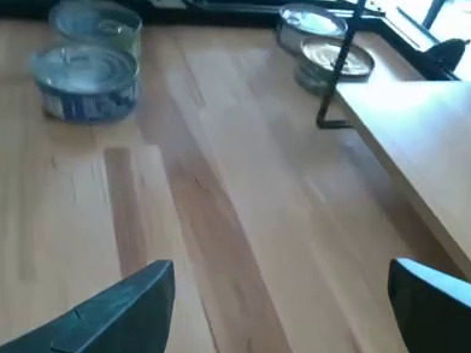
Prompt: teleop here, will the blue-labelled tin near (87, 74) fit between the pads at 40 mm open? (yes/no)
Response: No

Prompt: I want to know how far the blue-labelled tin near (87, 74) is from the camera.
Response: Estimated at 325 mm.

